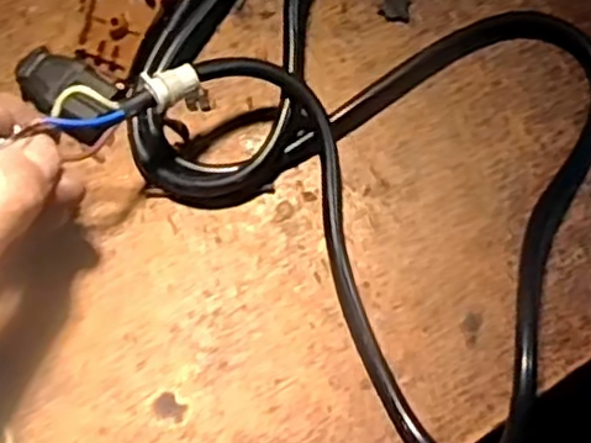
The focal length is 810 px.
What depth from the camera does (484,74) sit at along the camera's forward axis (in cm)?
35.3

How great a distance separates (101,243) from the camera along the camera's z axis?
340mm

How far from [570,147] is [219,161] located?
0.494 feet

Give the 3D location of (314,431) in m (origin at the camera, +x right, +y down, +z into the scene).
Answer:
(0.008, 0.079, 0.314)

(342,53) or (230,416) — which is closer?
(230,416)

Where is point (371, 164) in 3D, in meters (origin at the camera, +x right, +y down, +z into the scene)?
(0.033, -0.025, 0.343)

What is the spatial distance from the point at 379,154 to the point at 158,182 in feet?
0.30

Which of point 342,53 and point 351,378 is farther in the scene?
point 342,53

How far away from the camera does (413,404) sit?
313mm

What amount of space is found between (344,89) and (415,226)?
70 mm

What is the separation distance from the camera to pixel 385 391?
314 mm

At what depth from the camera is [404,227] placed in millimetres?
334

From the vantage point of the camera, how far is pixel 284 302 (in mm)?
330

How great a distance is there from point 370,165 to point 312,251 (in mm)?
44

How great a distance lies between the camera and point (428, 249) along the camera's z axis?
33.1 centimetres

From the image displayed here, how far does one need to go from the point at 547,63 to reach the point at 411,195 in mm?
89

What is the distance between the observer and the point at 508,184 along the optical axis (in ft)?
1.10

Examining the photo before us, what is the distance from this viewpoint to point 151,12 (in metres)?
0.35

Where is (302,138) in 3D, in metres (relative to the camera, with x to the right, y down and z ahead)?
(0.004, -0.036, 0.346)

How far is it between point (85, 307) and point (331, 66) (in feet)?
0.48
